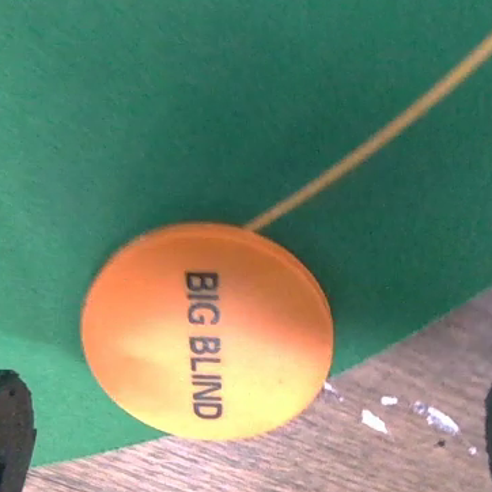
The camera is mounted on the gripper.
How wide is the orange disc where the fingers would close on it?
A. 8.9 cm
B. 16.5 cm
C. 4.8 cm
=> C
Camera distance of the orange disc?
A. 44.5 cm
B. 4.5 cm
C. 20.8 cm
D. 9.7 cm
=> D
